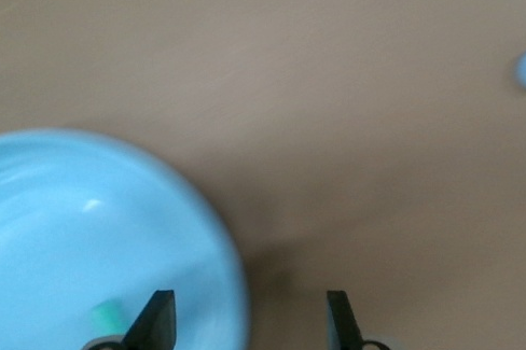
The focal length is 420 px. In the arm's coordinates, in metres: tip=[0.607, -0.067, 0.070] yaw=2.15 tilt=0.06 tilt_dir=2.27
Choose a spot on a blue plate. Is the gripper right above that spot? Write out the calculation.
Blue plate: at (26, 234)
Going straight down, the gripper lands at: (250, 249)
Gap right in the image ≈ -0.121 m
Gap up in the image ≈ 0.014 m
Image right, in the arm's axes = (cos(yaw), sin(yaw)) = (cos(2.15), sin(2.15)) = (-0.547, 0.837)
Image up, in the arm's axes = (-sin(yaw), cos(yaw)) = (-0.837, -0.547)
Move = gap right × image right + gap up × image up = -0.121 × (-0.547, 0.837) + 0.014 × (-0.837, -0.547) = (0.054, -0.109) m
Target = tip + move = (0.607, -0.067) + (0.054, -0.109) = (0.661, -0.176) m
Distance to move = √(0.054² + (-0.109)²) = 0.122 m
Lined up (within 0.02 m)? 0.122 ≥ 0.02, so no
